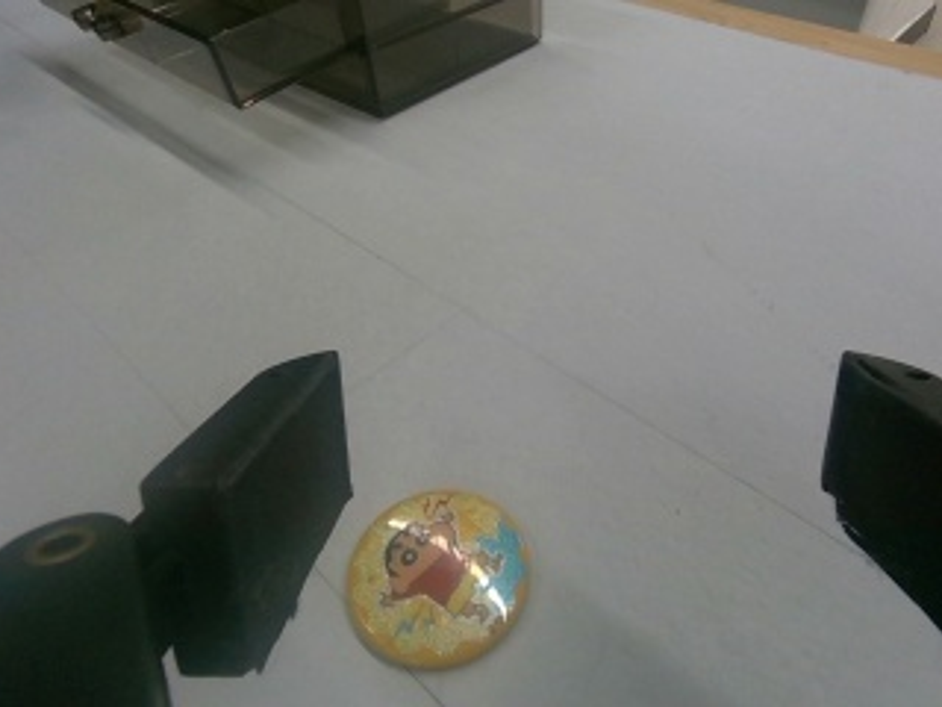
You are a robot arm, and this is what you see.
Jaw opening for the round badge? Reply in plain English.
About 0.043 metres.
